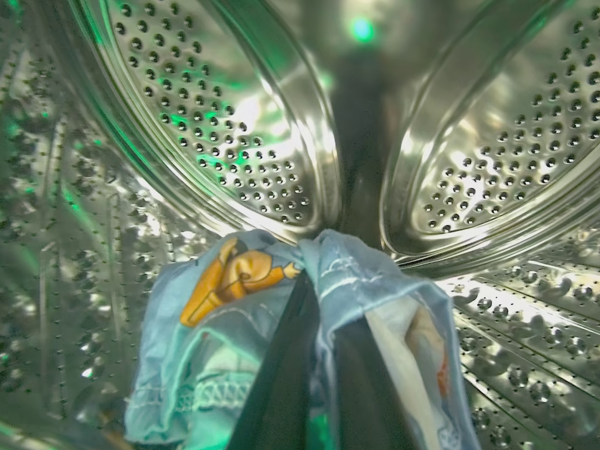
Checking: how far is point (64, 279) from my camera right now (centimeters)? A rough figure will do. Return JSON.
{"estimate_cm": 23}

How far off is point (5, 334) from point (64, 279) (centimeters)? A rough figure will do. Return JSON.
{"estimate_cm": 5}

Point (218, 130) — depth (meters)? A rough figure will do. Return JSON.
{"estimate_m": 0.31}

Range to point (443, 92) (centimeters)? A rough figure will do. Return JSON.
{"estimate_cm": 25}

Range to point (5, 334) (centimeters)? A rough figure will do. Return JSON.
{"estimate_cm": 19}

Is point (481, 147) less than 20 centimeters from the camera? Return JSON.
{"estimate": false}

